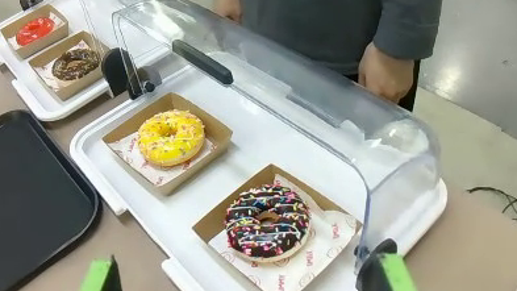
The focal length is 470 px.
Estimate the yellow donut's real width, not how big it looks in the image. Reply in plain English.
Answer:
The estimated width of the yellow donut is 9.1cm.
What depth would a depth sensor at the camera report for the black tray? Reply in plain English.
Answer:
From where the picture was taken, the black tray is about 63.3cm away.
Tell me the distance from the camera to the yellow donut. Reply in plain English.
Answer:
The distance between the lens and the yellow donut is 62.7cm.
